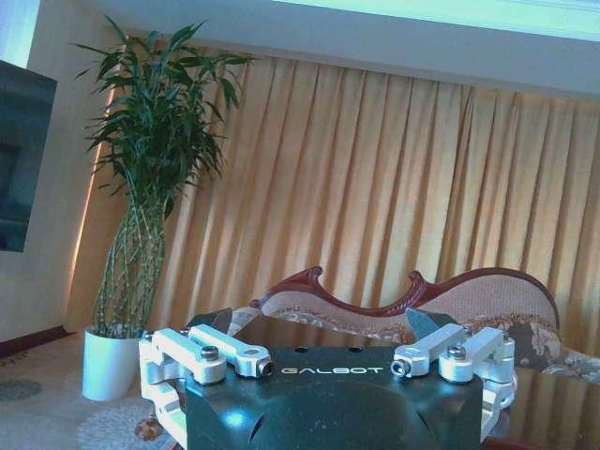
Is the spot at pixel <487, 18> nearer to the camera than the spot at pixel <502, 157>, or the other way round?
The spot at pixel <487, 18>
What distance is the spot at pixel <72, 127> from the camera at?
2.50 m
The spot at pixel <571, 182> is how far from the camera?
2.60 m
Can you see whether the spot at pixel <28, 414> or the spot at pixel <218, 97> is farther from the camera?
The spot at pixel <218, 97>
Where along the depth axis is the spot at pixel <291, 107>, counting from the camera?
2.75 m
